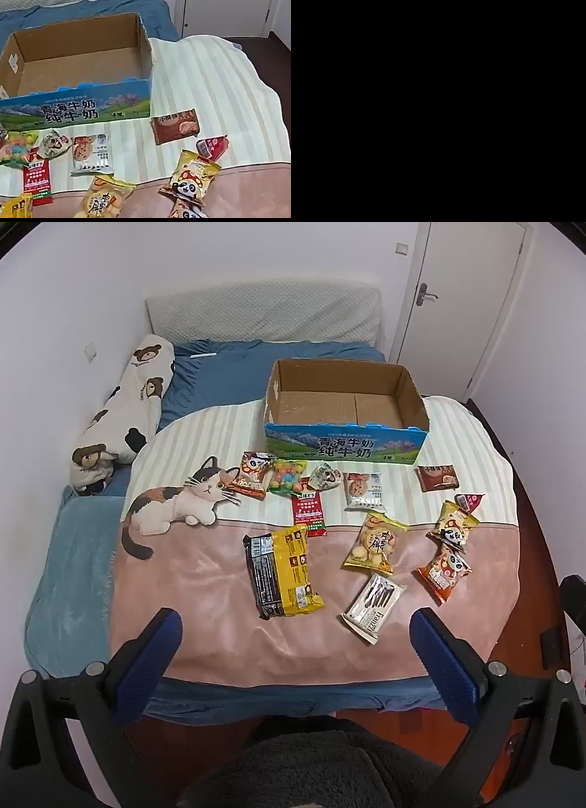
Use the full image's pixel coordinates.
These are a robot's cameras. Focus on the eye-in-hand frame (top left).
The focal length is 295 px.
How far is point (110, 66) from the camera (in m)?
0.717
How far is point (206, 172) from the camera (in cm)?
52.5
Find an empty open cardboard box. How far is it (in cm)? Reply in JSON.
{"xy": [71, 111], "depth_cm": 59.5}
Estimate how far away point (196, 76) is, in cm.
66.6
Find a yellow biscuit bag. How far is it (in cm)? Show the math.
Position in the image: (100, 206)
Opposite edges: (82, 199), (118, 216)
Span in the image = sqrt((118 - 82)^2 + (216 - 199)^2) = 40 px
True span: about 7.3 cm
Distance from the camera = focal length * true span / span in the image = 295 * 7.3 / 40 = 53.8 cm
